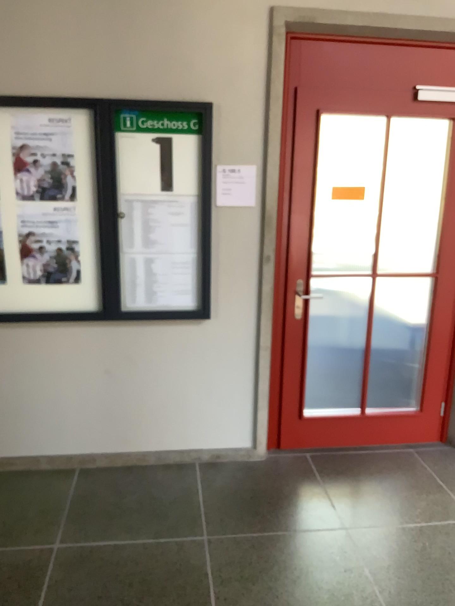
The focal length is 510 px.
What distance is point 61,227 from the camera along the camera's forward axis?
8.73ft

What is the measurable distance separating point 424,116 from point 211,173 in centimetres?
122

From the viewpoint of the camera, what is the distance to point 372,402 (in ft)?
10.5

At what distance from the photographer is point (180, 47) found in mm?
2531

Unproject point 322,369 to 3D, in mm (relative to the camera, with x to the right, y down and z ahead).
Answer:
(578, 441, 3088)

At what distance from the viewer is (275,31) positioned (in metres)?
2.54

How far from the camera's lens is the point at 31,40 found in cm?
245

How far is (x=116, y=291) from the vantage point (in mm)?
2777

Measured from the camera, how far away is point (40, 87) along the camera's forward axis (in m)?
2.49

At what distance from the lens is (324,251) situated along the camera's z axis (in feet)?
9.55

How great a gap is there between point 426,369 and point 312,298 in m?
0.89

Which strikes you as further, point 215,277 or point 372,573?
point 215,277

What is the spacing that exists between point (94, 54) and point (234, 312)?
58.9 inches

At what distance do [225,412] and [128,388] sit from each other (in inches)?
23.0

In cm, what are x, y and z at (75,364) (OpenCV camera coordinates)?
(-84, 38, 284)

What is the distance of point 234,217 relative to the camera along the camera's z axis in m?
2.76

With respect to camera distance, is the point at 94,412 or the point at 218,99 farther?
the point at 94,412

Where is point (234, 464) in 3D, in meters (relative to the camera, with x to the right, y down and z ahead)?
(0.05, 0.97, 2.96)

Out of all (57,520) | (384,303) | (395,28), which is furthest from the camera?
(384,303)

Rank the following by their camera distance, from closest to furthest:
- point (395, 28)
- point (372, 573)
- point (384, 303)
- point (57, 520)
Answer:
point (372, 573)
point (57, 520)
point (395, 28)
point (384, 303)

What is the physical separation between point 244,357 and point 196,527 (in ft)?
3.09

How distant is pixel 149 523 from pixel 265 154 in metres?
1.93

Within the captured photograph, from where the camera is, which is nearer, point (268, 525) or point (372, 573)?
point (372, 573)
